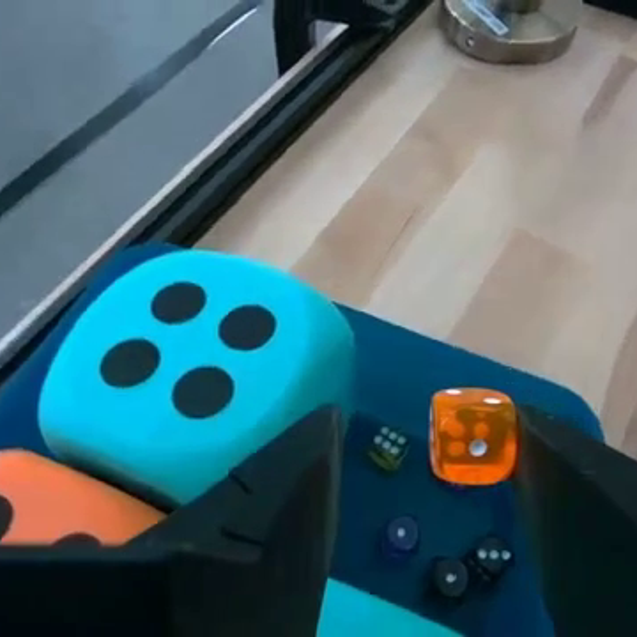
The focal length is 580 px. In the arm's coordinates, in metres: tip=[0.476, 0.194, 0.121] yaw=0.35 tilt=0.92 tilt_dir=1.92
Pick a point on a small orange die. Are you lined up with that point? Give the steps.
Small orange die: pixel (473, 436)
Spot straight below the gripper: (427, 423)
Gap right in the image ≈ 0.006 m
Gap up in the image ≈ -0.007 m
Image right, in the arm's axes = (cos(yaw), sin(yaw)) = (cos(0.35), sin(0.35)) = (0.939, 0.343)
Image up, in the arm's axes = (-sin(yaw), cos(yaw)) = (-0.343, 0.939)
Move = gap right × image right + gap up × image up = 0.006 × (0.939, 0.343) + (-0.007) × (-0.343, 0.939) = (0.008, -0.005) m
Goal = tip + move = (0.476, 0.194) + (0.008, -0.005) = (0.484, 0.189) m
Length of the move = √(0.008² + (-0.005)²) = 0.009 m
Lined up (within 0.02 m)? 0.009 < 0.02, so yes
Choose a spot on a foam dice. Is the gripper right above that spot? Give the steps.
Foam dice: pixel (13, 498)
Spot straight below the gripper: (427, 423)
Gap right in the image ≈ -0.106 m
Gap up in the image ≈ -0.002 m
Image right, in the arm's axes = (cos(yaw), sin(yaw)) = (cos(0.35), sin(0.35)) = (0.939, 0.343)
Image up, in the arm's axes = (-sin(yaw), cos(yaw)) = (-0.343, 0.939)
Move = gap right × image right + gap up × image up = -0.106 × (0.939, 0.343) + (-0.002) × (-0.343, 0.939) = (-0.099, -0.038) m
Goal = tip + move = (0.476, 0.194) + (-0.099, -0.038) = (0.377, 0.156) m
Length of the move = √((-0.099)² + (-0.038)²) = 0.106 m
Lined up (within 0.02 m)? 0.106 ≥ 0.02, so no
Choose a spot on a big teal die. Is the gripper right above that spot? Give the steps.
Big teal die: pixel (206, 354)
Spot straight below the gripper: (427, 423)
Gap right in the image ≈ -0.061 m
Gap up in the image ≈ 0.040 m
Image right, in the arm's axes = (cos(yaw), sin(yaw)) = (cos(0.35), sin(0.35)) = (0.939, 0.343)
Image up, in the arm's axes = (-sin(yaw), cos(yaw)) = (-0.343, 0.939)
Move = gap right × image right + gap up × image up = -0.061 × (0.939, 0.343) + 0.040 × (-0.343, 0.939) = (-0.071, 0.017) m
Goal = tip + move = (0.476, 0.194) + (-0.071, 0.017) = (0.405, 0.211) m
Length of the move = √((-0.071)² + 0.017²) = 0.073 m
Lined up (within 0.02 m)? 0.073 ≥ 0.02, so no
